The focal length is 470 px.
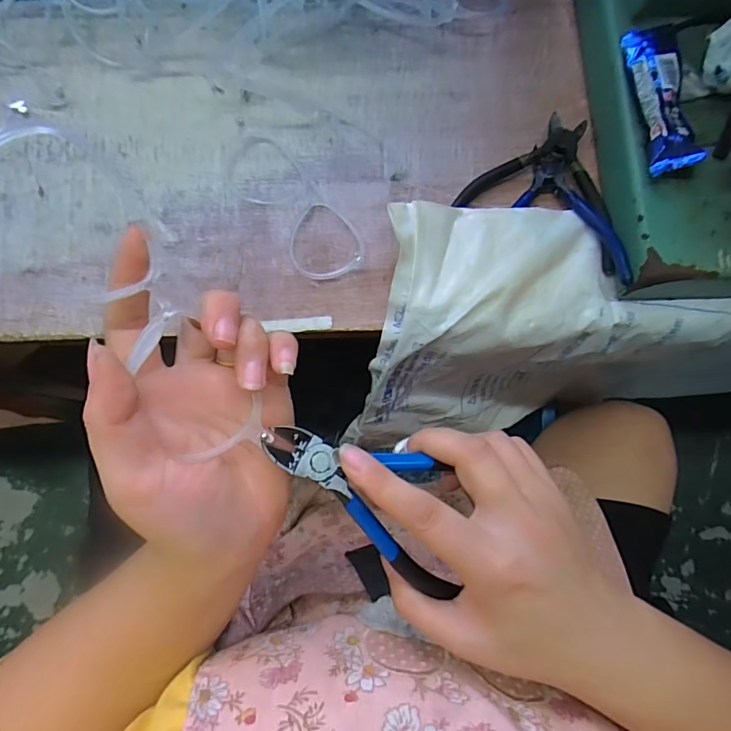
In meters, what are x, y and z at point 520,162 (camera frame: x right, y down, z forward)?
(0.115, -0.151, 0.350)

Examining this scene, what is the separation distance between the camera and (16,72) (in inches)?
14.76

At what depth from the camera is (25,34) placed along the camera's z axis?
1.244 feet

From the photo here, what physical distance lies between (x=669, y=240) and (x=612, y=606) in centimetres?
22.9

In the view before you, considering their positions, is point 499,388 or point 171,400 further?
point 499,388

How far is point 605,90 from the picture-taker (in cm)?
35.3

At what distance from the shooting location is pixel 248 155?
364 mm

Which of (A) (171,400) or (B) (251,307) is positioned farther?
(B) (251,307)

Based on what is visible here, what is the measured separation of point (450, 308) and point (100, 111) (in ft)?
1.03

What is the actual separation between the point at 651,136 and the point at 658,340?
141 mm

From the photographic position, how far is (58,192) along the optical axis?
35.7 centimetres

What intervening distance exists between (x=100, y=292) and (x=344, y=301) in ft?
0.58

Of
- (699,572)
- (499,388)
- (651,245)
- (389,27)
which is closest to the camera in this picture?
(651,245)

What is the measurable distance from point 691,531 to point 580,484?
762 millimetres

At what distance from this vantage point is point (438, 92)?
377 mm

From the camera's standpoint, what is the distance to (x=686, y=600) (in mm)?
1005

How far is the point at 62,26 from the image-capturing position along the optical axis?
1.238ft

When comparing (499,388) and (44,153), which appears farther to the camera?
(499,388)

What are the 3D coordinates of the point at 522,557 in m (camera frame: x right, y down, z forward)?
(0.065, 0.079, 0.195)

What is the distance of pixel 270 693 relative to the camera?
21.1 cm

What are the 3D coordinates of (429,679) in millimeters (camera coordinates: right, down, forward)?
(30, 147, 220)

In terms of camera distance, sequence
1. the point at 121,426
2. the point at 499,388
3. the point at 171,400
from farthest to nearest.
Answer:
the point at 499,388 > the point at 171,400 > the point at 121,426

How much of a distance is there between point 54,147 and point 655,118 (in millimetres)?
432
